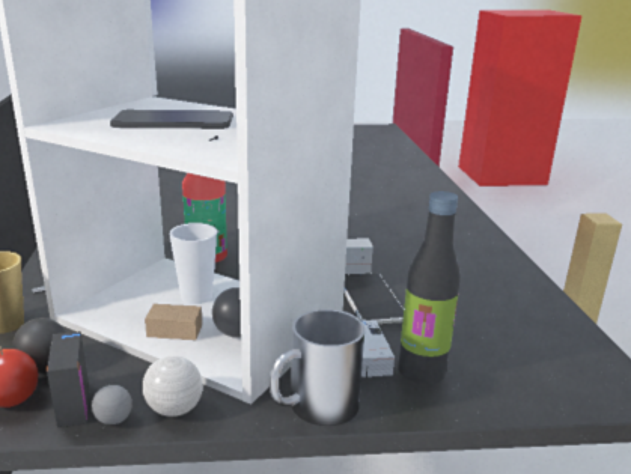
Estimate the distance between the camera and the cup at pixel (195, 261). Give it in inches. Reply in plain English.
It's about 35.0 inches away.
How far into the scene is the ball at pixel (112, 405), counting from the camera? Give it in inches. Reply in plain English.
Approximately 26.4 inches.
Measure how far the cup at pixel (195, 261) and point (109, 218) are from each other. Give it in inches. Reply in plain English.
About 6.1 inches, straight-line.
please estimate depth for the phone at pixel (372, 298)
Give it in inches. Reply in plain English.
It's 38.0 inches away.
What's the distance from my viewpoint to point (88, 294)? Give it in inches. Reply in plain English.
Somewhere near 36.4 inches.
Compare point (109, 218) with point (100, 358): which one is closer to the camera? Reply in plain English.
Point (100, 358) is nearer the lens.
